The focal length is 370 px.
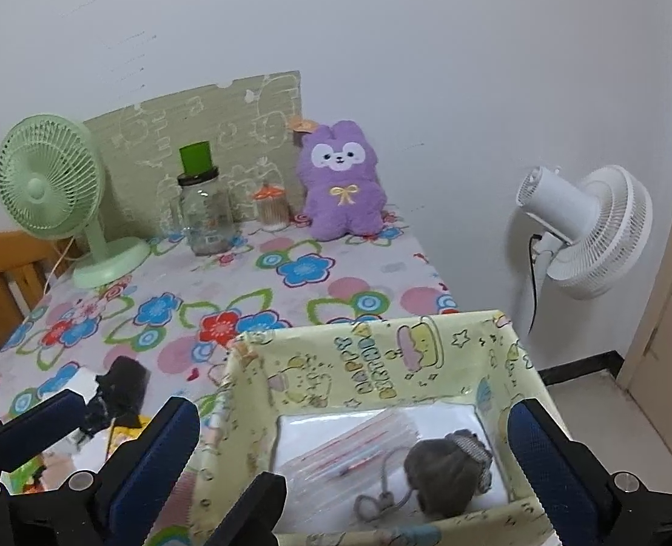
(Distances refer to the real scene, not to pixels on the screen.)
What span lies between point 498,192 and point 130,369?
2.483ft

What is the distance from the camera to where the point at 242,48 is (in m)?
0.577

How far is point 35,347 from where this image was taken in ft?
1.407

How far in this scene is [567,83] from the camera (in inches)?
24.76

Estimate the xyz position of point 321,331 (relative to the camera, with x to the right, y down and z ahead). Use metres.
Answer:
(-0.010, 0.040, 0.256)

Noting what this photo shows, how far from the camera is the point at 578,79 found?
2.044 ft

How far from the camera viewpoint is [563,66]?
61.0 cm

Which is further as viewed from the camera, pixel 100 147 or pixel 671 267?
pixel 671 267

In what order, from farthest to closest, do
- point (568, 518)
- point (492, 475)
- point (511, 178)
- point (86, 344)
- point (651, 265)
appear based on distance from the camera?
point (651, 265) → point (511, 178) → point (86, 344) → point (492, 475) → point (568, 518)

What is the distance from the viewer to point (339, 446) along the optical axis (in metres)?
0.249

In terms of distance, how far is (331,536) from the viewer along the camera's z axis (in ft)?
0.427

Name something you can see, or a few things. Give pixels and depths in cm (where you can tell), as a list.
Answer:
- grey drawstring pouch (447, 471): 20.3 cm
- yellow cartoon-print fabric box (398, 353): 26.2 cm
- clear plastic bag (350, 456)
- purple plush bunny (344, 183): 59.4 cm

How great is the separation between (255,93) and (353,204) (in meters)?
0.286

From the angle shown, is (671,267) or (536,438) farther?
(671,267)

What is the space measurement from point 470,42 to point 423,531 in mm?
763

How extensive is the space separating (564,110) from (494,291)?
48.0cm

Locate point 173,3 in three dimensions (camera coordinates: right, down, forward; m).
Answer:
(-0.305, -0.501, 0.510)

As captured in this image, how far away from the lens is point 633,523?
1.70 inches
